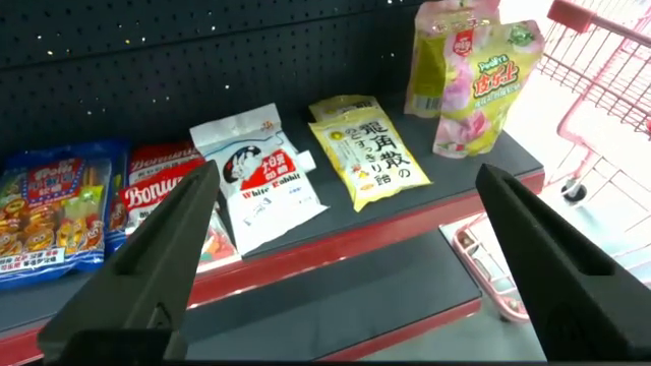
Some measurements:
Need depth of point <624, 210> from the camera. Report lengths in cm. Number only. 114.9
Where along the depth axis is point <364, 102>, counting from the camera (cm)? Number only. 63.2
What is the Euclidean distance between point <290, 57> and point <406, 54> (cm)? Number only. 22.9
